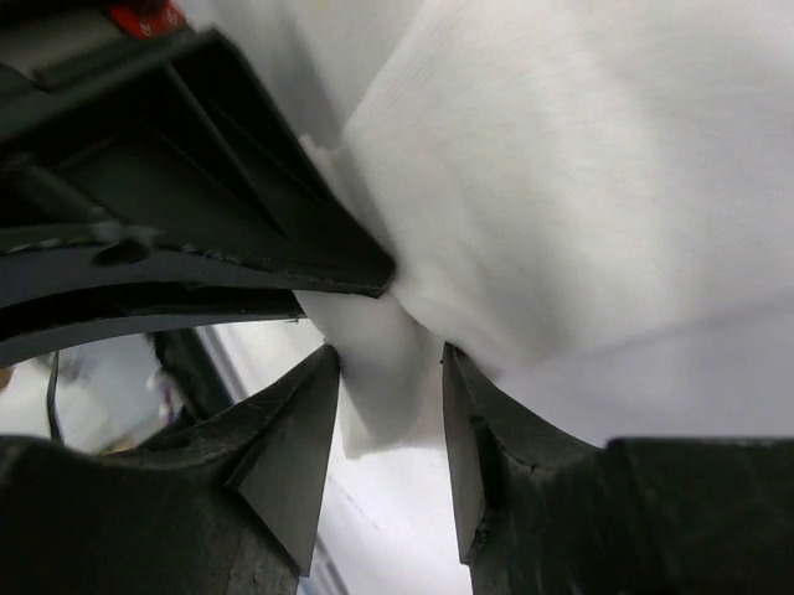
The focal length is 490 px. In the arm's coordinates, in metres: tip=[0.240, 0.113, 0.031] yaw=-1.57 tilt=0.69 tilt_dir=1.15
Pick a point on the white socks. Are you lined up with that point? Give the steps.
White socks: pixel (570, 185)
Going straight down, the gripper lands at: (417, 332)
Error right in the picture ≈ 0.038 m
Error up in the picture ≈ 0.059 m
Picture right, in the arm's axes = (cos(yaw), sin(yaw)) = (cos(-1.57), sin(-1.57)) = (0.001, -1.000)
Picture up, in the arm's axes = (-sin(yaw), cos(yaw)) = (1.000, 0.001)
Move = error right · picture right + error up · picture up = 0.038 · (0.001, -1.000) + 0.059 · (1.000, 0.001) = (0.059, -0.038) m
Goal = tip + move = (0.240, 0.113) + (0.059, -0.038) = (0.299, 0.075) m
Distance to move = √(0.059² + (-0.038)²) = 0.070 m
Lined up (within 0.02 m)? 0.070 ≥ 0.02, so no
